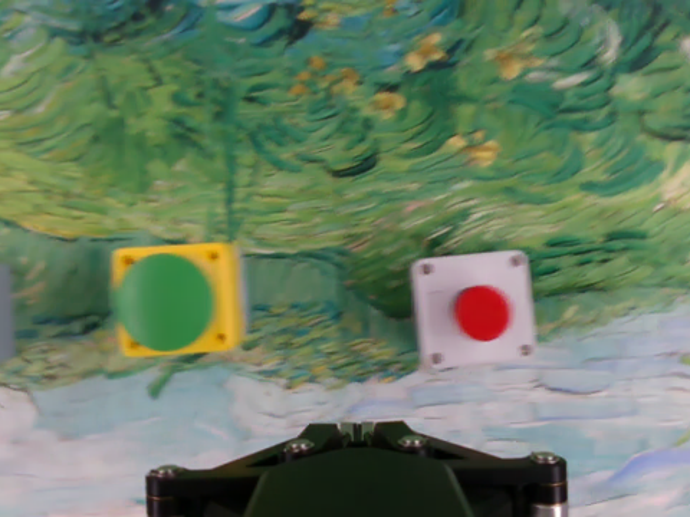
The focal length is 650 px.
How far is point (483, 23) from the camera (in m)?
0.484
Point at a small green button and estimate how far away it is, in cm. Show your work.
Position in the image: (164, 295)
Edge pixels: (130, 267), (199, 336)
Size in pixels = √((199 − 130)² + (336 − 267)²) = 98 px
True size ≈ 6.0 cm
Depth = focal length × true size / size in pixels = 650 × 6.0 / 98 = 39.8 cm
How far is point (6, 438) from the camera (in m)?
0.483
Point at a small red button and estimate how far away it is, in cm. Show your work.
Position in the image: (480, 306)
Edge pixels: (454, 313), (509, 313)
Size in pixels = 509 − 454 = 55 px
True size ≈ 3.3 cm
Depth = focal length × true size / size in pixels = 650 × 3.3 / 55 = 39.0 cm
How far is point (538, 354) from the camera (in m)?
0.490
